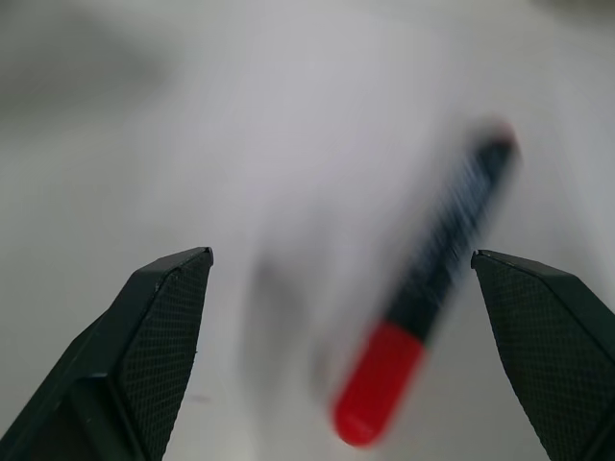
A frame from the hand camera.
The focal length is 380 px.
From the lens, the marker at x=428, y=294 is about 0.125 m away.
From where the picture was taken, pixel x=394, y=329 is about 0.119 m away.
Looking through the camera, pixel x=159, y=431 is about 0.067 m away.
